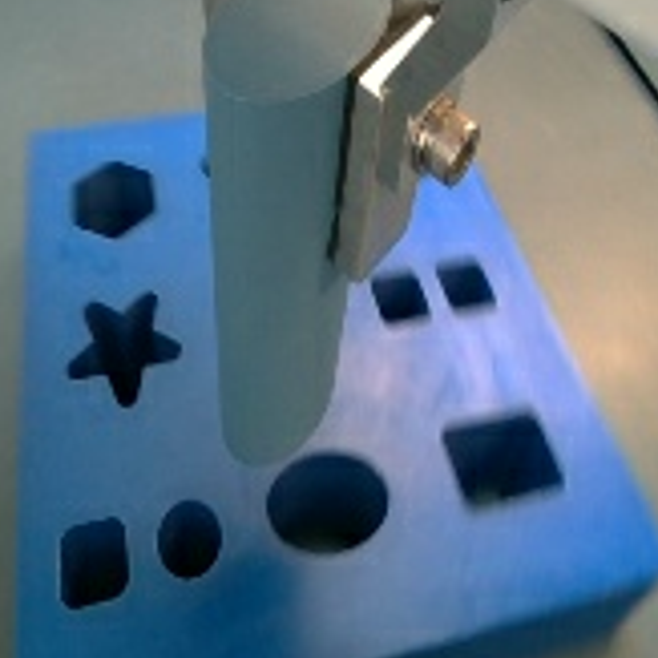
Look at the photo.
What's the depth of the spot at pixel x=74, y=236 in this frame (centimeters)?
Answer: 28.3 centimetres.
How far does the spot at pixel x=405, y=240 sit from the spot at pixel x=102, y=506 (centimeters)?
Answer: 16.7 centimetres.
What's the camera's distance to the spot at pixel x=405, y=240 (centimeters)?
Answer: 30.8 centimetres.
